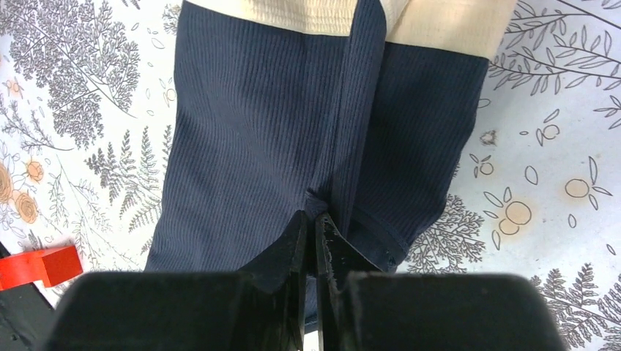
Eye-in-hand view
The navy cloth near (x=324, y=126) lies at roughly 16 centimetres from the camera.
